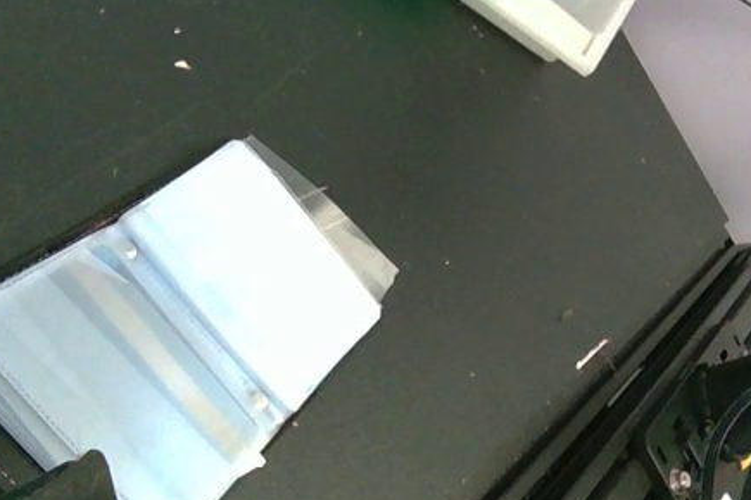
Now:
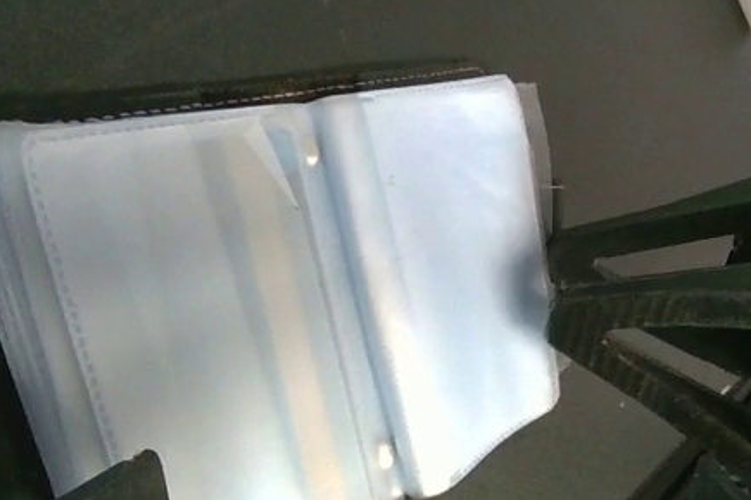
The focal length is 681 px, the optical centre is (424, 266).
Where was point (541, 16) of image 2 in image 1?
[303, 123]
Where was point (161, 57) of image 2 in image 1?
[7, 242]
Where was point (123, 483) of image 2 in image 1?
on the gripper
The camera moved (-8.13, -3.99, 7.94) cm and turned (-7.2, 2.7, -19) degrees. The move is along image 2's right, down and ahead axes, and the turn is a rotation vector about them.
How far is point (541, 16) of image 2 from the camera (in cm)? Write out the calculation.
In image 1: (303, 123)
Lens distortion: small
With the camera's turn undone = (303, 123) rotated by (7.2, -2.7, 19) degrees = (335, -8)
Shift in x = 335 − 541 = -206 px
Pixels from centre = 335 − 424 = -89 px
Depth = (focal length × move right − pixels from centre × move ahead) / shift = (681 × (-8.13) − (-89) × 7.94) / (-206) = (-5536.53 − (-706.66)) / (-206) = -4829.87 / (-206) = 23.4 cm
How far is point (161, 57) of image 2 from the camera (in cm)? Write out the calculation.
In image 1: (7, 242)
Lens distortion: small
With the camera's turn undone = (7, 242) rotated by (7.2, -2.7, 19) degrees = (-2, 6)
Shift in x = -2 − 161 = -163 px
Pixels from centre = -2 − 424 = -426 px
Depth = (focal length × move right − pixels from centre × move ahead) / shift = (681 × (-8.13) − (-426) × 7.94) / (-163) = (-5536.53 − (-3382.44)) / (-163) = -2154.09 / (-163) = 13.2 cm
